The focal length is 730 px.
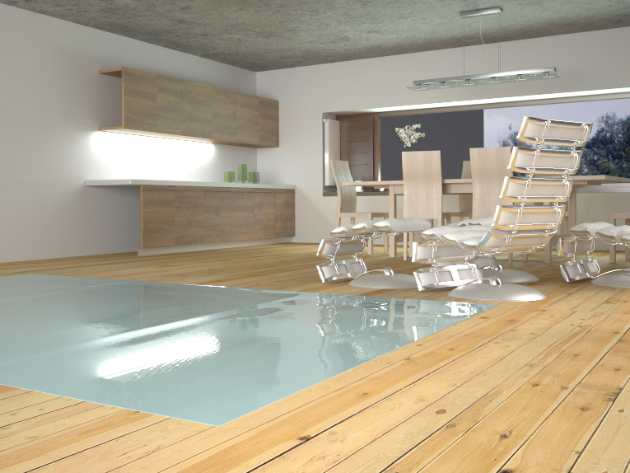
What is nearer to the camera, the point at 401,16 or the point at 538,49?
the point at 401,16

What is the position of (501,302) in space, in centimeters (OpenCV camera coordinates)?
(99, 35, 398)

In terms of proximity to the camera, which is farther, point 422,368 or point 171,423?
point 422,368

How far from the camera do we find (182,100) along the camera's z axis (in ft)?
27.7

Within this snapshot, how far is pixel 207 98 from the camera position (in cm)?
886

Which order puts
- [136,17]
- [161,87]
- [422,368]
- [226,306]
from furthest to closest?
1. [161,87]
2. [136,17]
3. [226,306]
4. [422,368]

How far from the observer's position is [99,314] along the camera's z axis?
3.53 m

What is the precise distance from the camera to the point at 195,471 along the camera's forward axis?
1.46 m

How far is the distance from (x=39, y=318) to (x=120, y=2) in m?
4.25

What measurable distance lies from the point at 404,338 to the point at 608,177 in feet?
13.2

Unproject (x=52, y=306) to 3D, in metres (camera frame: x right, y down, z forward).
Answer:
(-1.39, 0.37, 3.82)

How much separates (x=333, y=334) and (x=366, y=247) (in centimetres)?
600

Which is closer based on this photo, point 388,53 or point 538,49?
point 538,49

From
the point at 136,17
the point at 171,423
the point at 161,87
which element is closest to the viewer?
the point at 171,423

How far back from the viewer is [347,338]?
9.53 feet

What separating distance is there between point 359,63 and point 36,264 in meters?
5.06

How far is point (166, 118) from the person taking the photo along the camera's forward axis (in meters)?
8.20

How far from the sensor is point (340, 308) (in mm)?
3724

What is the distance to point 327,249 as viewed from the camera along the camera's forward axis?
15.9 ft

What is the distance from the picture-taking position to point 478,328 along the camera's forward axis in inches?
124

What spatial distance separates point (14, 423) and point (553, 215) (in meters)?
3.17

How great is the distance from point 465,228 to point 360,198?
532 centimetres

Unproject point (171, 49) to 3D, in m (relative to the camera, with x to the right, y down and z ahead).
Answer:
(-1.76, -2.29, 8.82)
